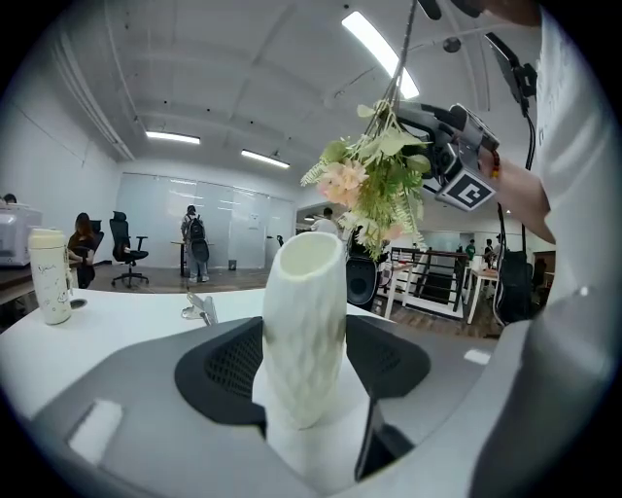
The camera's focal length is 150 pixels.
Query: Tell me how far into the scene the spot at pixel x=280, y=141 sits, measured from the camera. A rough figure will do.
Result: 133 in.
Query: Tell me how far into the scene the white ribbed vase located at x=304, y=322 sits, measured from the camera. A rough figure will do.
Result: 3 in.
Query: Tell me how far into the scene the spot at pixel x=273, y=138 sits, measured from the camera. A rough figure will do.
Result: 128 in.
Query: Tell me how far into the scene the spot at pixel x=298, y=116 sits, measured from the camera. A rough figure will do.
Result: 102 in.
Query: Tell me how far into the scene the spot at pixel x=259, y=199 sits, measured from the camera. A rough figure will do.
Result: 170 in.
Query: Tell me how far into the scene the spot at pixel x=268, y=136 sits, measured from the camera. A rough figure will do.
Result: 124 in.
